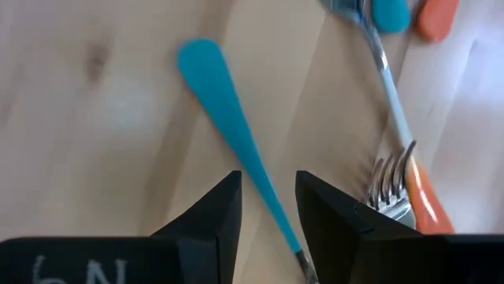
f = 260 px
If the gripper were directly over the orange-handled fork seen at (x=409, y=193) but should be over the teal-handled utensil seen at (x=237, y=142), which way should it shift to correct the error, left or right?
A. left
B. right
A.
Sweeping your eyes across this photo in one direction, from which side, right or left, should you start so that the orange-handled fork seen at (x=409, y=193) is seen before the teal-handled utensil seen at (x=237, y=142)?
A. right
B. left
A.
